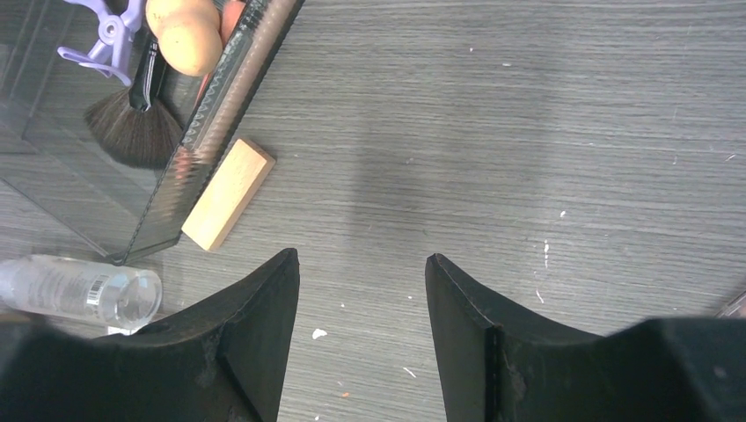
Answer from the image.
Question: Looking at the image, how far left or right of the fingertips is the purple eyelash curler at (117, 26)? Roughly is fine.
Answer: left 6 in

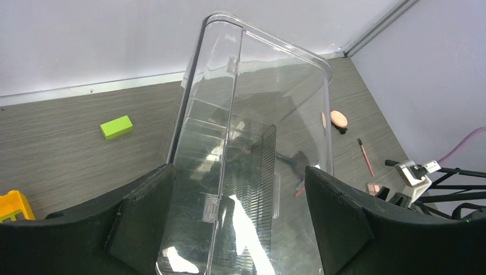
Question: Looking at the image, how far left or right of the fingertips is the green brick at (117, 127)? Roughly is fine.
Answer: left 9 in

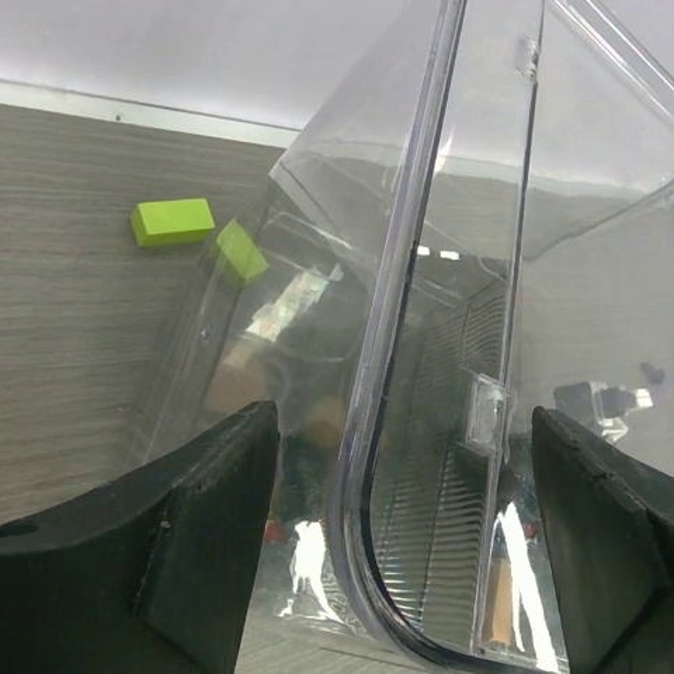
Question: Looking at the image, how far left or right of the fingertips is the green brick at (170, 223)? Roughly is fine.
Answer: left 7 in

